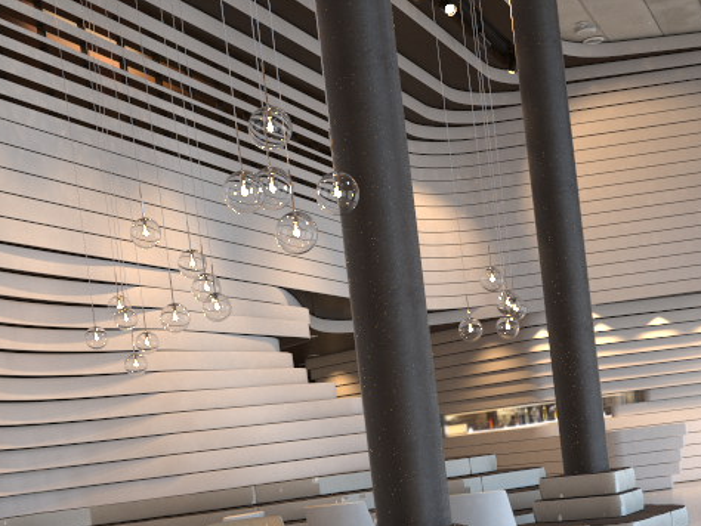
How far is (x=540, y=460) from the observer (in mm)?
19091

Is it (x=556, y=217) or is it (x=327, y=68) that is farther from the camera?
(x=556, y=217)

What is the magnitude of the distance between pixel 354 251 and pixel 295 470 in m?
5.54

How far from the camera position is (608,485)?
10.1 meters

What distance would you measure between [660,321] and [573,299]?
28.9ft

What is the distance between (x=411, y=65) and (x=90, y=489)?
7796 millimetres

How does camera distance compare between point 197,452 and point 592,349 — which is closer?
point 592,349

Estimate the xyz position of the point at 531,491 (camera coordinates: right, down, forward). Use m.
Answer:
(1.67, 2.09, 11.81)

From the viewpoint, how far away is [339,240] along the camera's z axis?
1555 centimetres

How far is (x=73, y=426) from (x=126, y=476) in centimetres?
65

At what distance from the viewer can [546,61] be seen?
424 inches

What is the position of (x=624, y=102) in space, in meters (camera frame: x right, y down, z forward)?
(3.80, -2.18, 18.55)

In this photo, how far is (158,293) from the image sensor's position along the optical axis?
11.4 metres

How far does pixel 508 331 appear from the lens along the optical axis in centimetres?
938

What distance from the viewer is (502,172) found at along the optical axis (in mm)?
18759

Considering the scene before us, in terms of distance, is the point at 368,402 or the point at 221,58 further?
the point at 221,58

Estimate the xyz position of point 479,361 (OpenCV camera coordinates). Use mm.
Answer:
(1968, 1488, 19816)

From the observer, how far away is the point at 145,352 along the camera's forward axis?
9.63m

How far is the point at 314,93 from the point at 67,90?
17.5ft

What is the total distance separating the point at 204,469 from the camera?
1127cm

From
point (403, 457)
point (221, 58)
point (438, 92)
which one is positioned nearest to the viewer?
point (403, 457)

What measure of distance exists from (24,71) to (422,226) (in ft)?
29.5

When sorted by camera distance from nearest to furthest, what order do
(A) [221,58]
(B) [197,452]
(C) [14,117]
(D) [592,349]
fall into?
(C) [14,117]
(D) [592,349]
(B) [197,452]
(A) [221,58]
